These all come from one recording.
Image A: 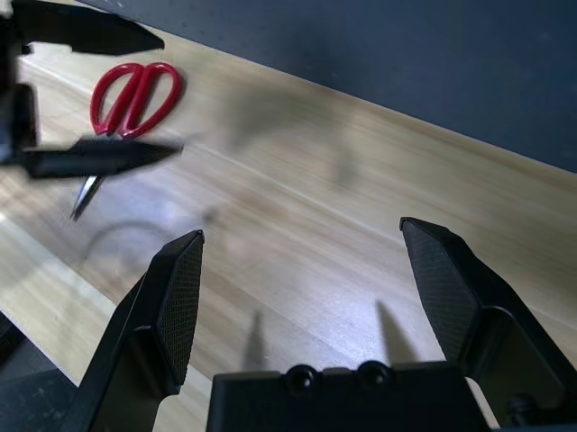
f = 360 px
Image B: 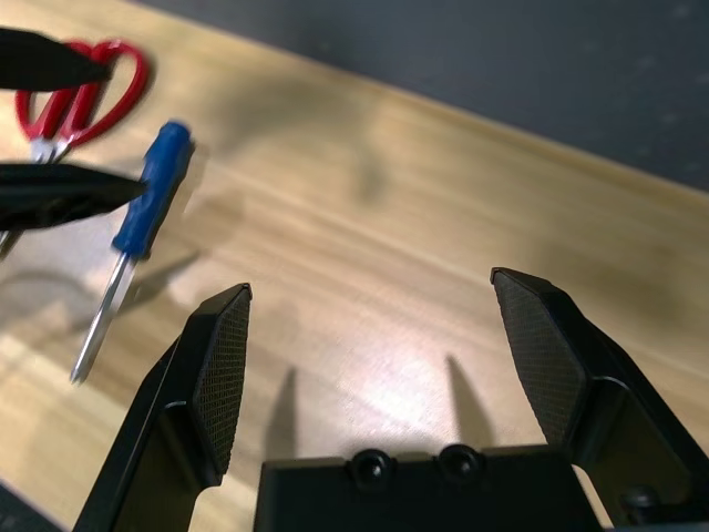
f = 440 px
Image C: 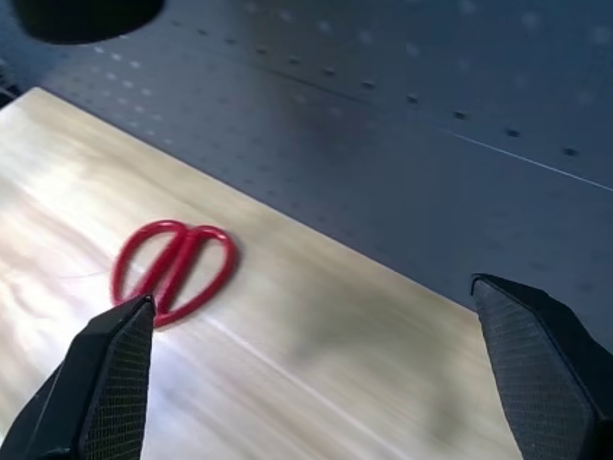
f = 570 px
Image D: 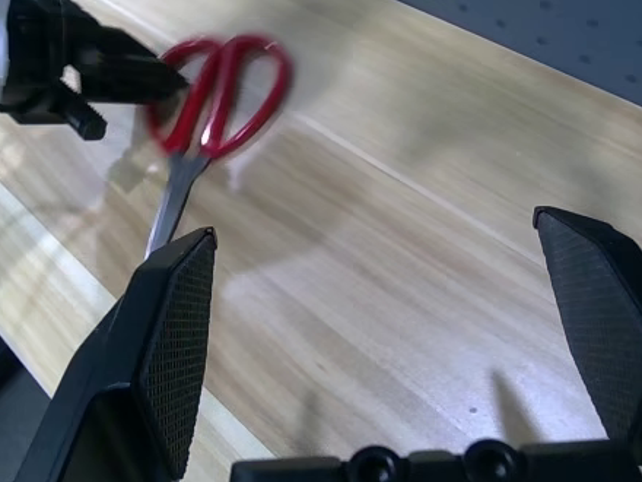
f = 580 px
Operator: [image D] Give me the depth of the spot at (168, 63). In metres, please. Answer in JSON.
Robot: {"answer_m": 0.353}
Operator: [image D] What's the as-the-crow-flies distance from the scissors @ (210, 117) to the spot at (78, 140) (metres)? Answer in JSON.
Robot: {"answer_m": 0.087}
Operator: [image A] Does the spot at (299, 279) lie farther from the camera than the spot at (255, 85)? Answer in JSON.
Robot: {"answer": false}
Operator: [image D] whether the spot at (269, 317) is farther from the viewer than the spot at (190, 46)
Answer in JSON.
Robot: {"answer": false}
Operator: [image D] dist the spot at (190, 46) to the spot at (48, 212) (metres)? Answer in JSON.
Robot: {"answer_m": 0.129}
